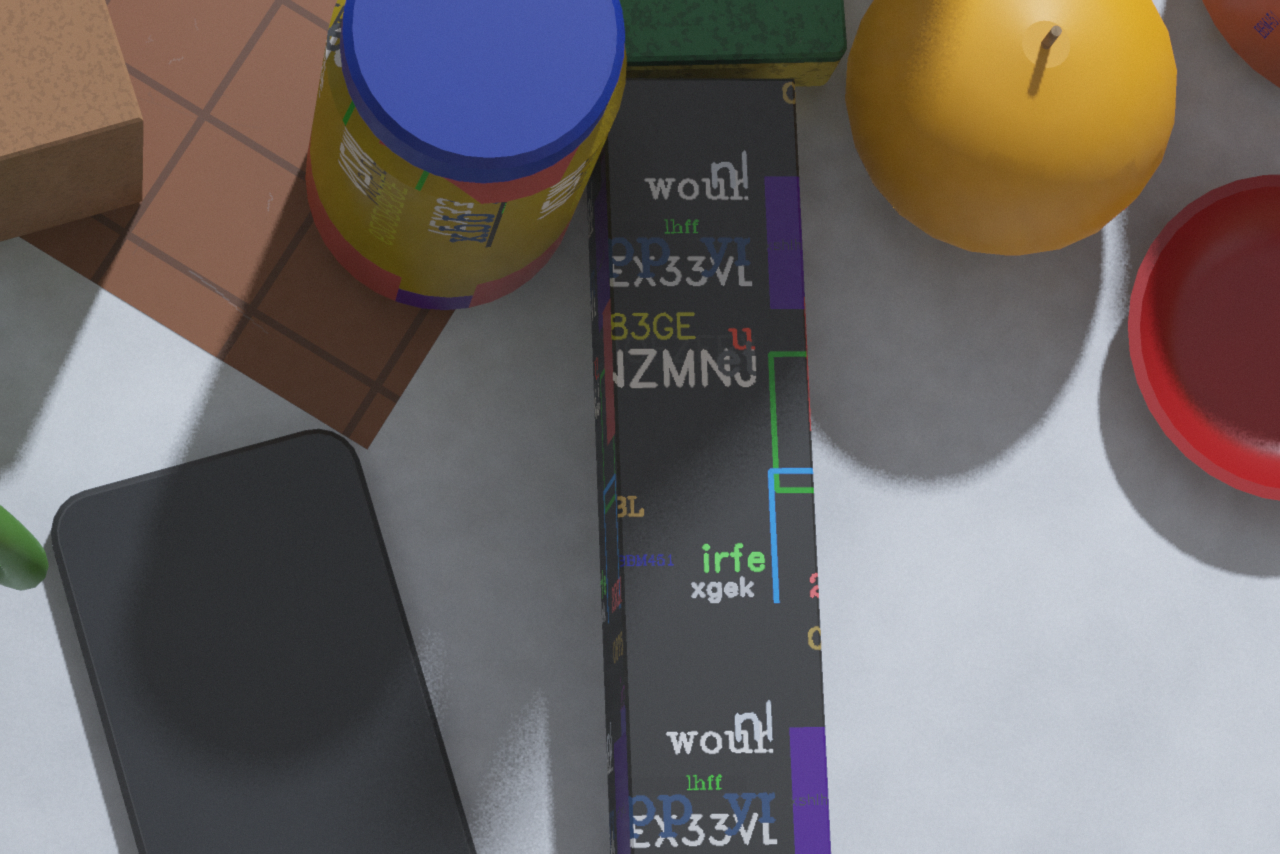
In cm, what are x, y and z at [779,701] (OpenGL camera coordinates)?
(3.2, -6.3, -87.8)

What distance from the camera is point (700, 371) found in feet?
2.928

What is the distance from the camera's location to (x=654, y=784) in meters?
0.871

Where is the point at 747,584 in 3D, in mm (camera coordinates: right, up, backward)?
(25, -36, -883)

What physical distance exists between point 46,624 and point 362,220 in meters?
0.124

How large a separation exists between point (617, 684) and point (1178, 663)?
14.4 cm

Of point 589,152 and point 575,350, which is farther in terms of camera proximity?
point 575,350

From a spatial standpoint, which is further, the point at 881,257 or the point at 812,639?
the point at 881,257

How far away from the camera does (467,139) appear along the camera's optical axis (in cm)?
80.8

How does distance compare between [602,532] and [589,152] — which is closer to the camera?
[589,152]

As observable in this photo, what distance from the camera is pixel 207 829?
0.885m

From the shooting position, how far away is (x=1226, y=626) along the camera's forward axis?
93.6cm

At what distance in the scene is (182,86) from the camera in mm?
930

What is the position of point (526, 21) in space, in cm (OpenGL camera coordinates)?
(-2.4, 8.7, -81.6)

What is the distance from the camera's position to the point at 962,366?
0.941 meters

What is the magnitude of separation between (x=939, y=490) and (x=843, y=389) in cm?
3.4

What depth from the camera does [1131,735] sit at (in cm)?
92.7

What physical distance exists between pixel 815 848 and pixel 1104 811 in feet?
0.288

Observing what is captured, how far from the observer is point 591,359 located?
92.9cm

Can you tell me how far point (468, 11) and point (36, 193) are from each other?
0.129m

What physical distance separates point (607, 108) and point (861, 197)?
131 mm
